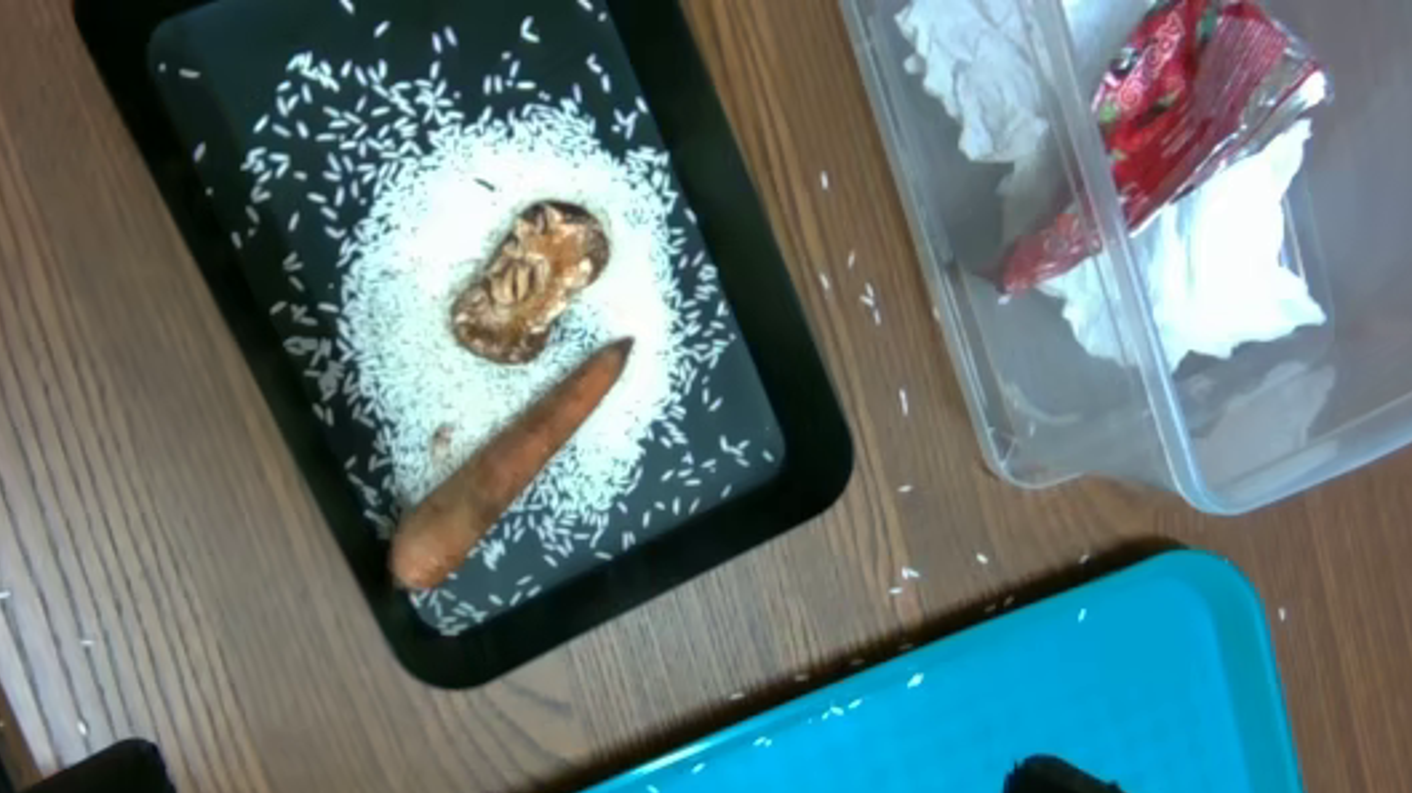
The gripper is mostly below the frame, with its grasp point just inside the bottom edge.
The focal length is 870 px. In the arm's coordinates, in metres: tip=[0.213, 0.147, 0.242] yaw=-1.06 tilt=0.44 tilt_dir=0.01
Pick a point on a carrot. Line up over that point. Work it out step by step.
Carrot: at (460, 511)
Where the gripper would land: (451, 530)
Offset right in the picture ≈ 0.003 m
Offset up in the picture ≈ 0.006 m
Picture right, in the arm's axes = (cos(yaw), sin(yaw)) = (cos(-1.06), sin(-1.06)) = (0.489, -0.872)
Picture up, in the arm's axes = (-sin(yaw), cos(yaw)) = (0.872, 0.489)
Move = offset right × picture right + offset up × picture up = 0.003 × (0.489, -0.872) + 0.006 × (0.872, 0.489) = (0.007, 0.000) m
Goal = tip + move = (0.213, 0.147) + (0.007, 0.000) = (0.220, 0.147) m
Distance to move = √(0.007² + 0.000²) = 0.007 m
Already lined up (within 0.02 m)? 0.007 < 0.02, so yes
